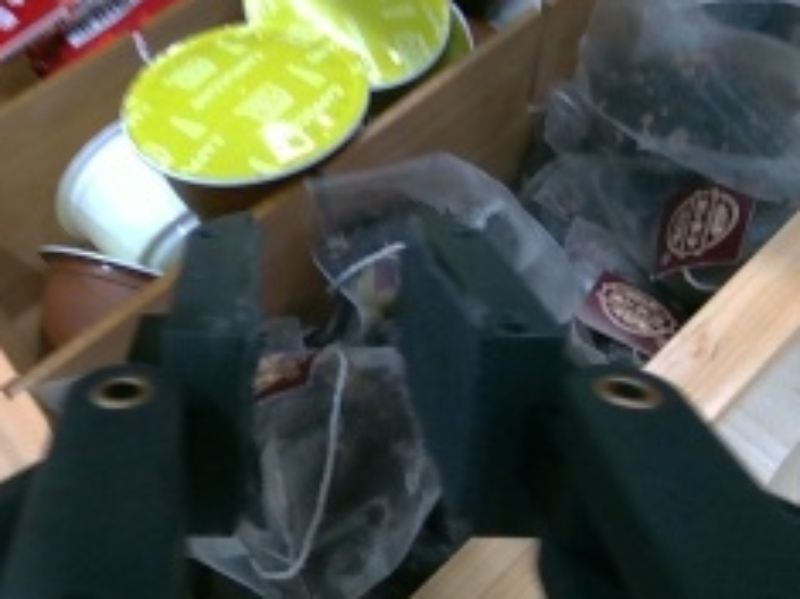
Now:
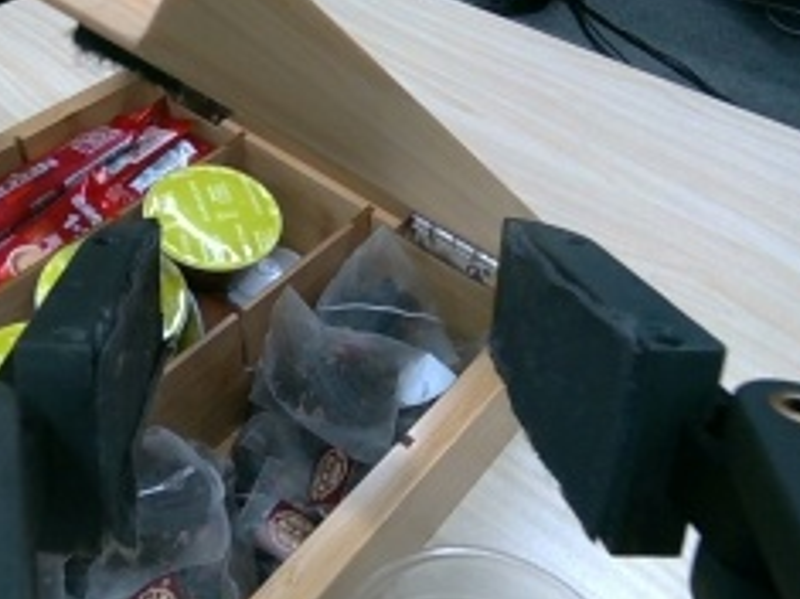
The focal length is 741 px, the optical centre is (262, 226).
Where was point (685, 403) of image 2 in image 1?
on the gripper
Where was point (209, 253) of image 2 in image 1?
out of view
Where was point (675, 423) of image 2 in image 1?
on the gripper
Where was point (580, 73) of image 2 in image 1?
out of view
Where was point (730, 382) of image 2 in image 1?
out of view
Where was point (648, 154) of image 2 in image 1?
out of view
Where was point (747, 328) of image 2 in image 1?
out of view
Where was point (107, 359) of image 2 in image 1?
on the gripper
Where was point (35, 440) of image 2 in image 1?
on the gripper
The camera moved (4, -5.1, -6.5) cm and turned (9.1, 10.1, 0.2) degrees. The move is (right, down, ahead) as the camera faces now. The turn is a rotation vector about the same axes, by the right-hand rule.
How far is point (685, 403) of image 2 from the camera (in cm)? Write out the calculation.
Match in image 1: it moves with the camera, so can't triangulate
Depth: about 6.9 cm
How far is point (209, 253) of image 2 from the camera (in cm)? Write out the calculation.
Match in image 1: out of view, so can't triangulate
Depth: about 27.0 cm
